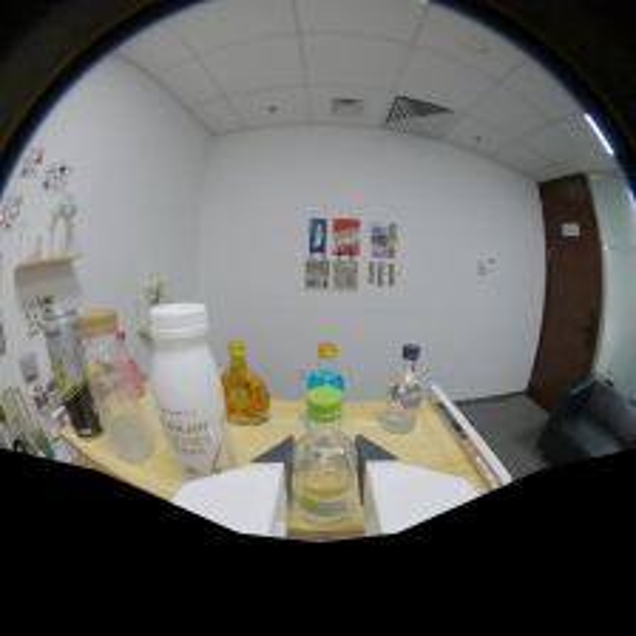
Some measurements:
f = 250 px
> How far away from the viewer does the surface at 225,271 sit? Reply in plain English.
In this image, the depth of the surface at 225,271 is roughly 1.91 m.
> Kindly provide the distance between the surface at 503,370 and the surface at 225,271. Reply in plain English.
From the surface at 503,370 to the surface at 225,271 it is 2.87 m.
> Looking from the camera, how much further away is the surface at 415,203 than the surface at 154,291? Reply in plain English.
Along the depth axis, the surface at 415,203 lies beyond the surface at 154,291 by 0.57 m.
> The surface at 384,444 closer than the surface at 503,370? Reply YES or NO.
YES.
> Checking: how far is the surface at 217,171 from my camera right now? Reply in plain English.
The camera's distance to the surface at 217,171 comes out to 1.74 m.
